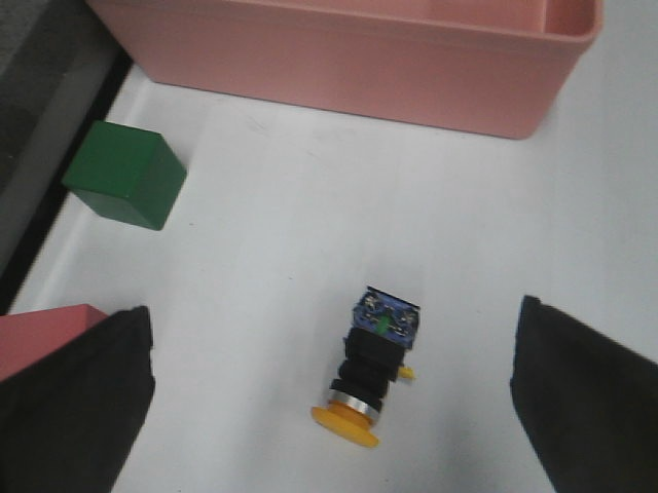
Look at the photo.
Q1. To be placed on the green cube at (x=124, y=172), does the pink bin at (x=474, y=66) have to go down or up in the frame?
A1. down

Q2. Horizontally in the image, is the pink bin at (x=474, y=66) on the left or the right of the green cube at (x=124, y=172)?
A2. right

